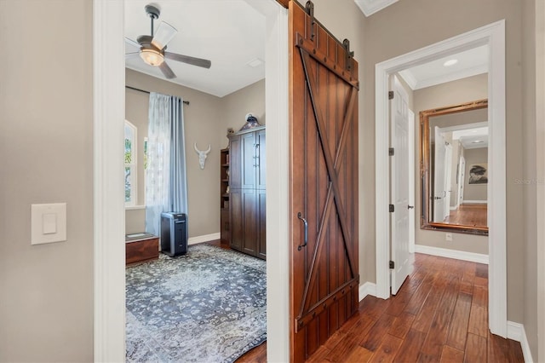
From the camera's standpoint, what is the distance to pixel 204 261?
12.6ft

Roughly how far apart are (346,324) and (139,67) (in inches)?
193

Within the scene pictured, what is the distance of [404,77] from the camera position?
3832 mm

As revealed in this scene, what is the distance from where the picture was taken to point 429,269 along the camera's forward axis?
11.1 ft

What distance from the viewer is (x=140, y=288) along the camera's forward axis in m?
2.82

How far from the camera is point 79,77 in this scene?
2.48ft

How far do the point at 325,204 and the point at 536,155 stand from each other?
1259 mm

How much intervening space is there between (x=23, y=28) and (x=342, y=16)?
2.46 m

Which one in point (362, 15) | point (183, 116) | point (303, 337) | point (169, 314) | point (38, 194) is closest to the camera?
point (38, 194)

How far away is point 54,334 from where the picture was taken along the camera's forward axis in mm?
707

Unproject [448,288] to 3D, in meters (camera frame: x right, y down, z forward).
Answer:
(2.10, 1.27, 2.78)

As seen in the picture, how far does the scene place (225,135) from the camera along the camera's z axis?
546 centimetres

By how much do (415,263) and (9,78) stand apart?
451cm

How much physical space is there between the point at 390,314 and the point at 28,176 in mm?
2723

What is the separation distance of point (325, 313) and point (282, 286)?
1.94ft

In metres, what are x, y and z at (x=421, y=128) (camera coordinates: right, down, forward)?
(2.68, -0.95, 4.17)

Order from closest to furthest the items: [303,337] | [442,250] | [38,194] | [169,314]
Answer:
[38,194], [303,337], [169,314], [442,250]

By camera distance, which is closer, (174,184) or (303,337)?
(303,337)

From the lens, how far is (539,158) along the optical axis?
1.29m

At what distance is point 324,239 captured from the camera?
187cm

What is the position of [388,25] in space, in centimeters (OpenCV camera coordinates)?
(127, -170, 255)

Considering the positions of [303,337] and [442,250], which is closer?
[303,337]

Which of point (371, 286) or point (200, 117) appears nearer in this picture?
point (371, 286)
